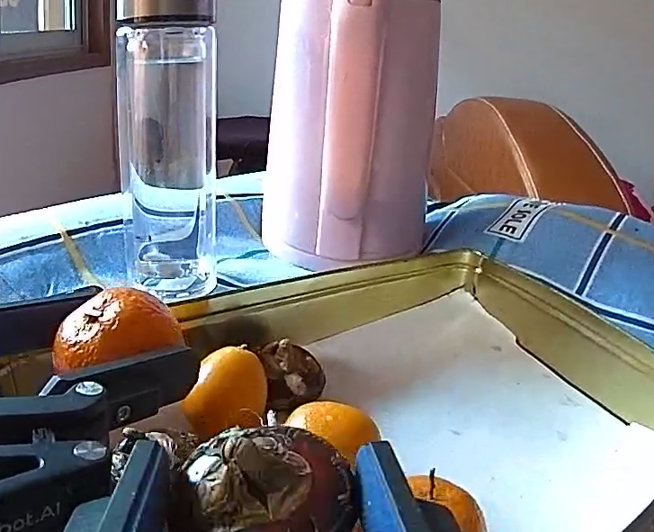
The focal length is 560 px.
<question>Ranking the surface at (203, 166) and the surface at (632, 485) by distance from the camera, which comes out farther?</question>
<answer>The surface at (203, 166)</answer>
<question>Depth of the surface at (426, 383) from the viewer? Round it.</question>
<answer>11 inches</answer>
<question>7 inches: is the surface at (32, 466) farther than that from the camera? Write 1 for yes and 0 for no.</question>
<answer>0</answer>
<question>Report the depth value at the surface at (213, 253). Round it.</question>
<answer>15 inches</answer>
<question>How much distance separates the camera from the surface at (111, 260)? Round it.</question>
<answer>15 inches</answer>
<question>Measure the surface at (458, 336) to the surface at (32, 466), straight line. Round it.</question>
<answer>10 inches</answer>
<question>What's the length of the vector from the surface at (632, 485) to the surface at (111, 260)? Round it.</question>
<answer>15 inches</answer>
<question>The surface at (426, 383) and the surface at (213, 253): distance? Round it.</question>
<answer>7 inches</answer>
